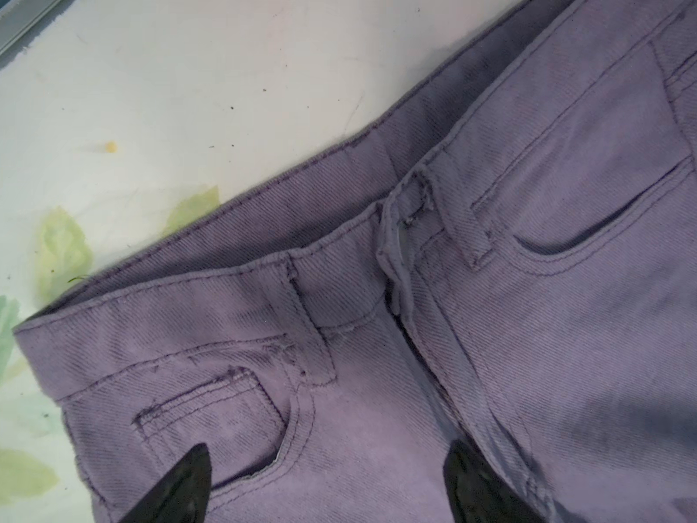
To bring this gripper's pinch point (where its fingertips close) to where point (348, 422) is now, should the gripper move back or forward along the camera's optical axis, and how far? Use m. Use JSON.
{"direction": "forward", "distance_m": 0.043}

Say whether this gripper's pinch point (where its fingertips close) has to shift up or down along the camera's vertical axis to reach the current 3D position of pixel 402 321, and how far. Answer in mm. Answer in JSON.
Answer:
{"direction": "up", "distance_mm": 31}

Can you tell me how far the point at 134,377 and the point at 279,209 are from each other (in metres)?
0.093

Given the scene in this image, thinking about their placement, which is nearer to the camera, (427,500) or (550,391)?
(427,500)

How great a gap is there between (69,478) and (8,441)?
0.030 meters

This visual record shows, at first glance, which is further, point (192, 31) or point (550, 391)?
point (550, 391)

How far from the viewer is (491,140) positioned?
0.142 m

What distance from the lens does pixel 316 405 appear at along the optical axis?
13.1cm

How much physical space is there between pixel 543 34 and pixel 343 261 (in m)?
0.133

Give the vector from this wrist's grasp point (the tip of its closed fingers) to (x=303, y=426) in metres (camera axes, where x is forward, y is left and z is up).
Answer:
(0.042, 0.013, -0.015)

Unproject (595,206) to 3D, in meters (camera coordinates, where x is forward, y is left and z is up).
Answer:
(0.166, -0.128, 0.026)

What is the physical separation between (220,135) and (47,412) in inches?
5.44

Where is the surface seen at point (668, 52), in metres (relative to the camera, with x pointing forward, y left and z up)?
(0.158, -0.149, 0.091)

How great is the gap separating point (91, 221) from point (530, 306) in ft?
0.701

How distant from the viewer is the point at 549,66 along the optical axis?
14.5 centimetres

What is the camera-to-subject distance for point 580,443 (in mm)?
162

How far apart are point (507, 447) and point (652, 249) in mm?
130

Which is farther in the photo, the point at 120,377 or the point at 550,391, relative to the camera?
the point at 550,391

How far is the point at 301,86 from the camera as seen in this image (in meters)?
0.135

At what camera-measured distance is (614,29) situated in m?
0.151

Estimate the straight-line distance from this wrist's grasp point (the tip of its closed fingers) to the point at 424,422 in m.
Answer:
0.061

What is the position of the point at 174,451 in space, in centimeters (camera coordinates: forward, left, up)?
(12.6, 8.2, -8.3)

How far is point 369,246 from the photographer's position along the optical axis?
4.77 inches

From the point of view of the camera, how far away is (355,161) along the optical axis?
13.9cm

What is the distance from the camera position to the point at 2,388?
0.368ft
